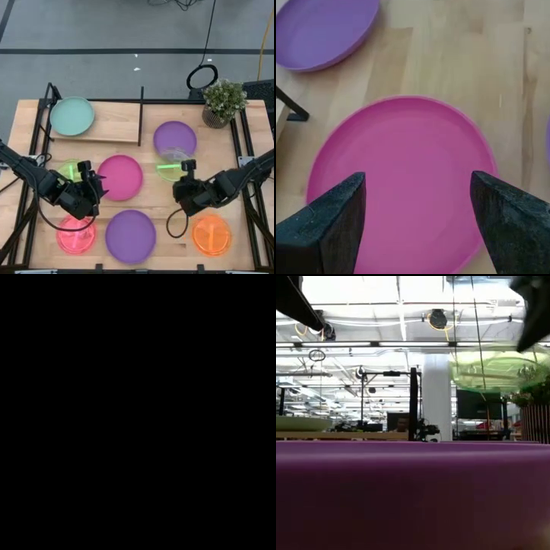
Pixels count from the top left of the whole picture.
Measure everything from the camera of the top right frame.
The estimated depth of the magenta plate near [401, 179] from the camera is 27.9 cm.
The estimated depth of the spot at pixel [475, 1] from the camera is 36.3 cm.
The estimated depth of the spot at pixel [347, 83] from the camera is 36.1 cm.
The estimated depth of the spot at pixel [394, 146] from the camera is 29.5 cm.
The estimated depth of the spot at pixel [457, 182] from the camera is 26.2 cm.
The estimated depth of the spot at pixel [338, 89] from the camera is 36.1 cm.
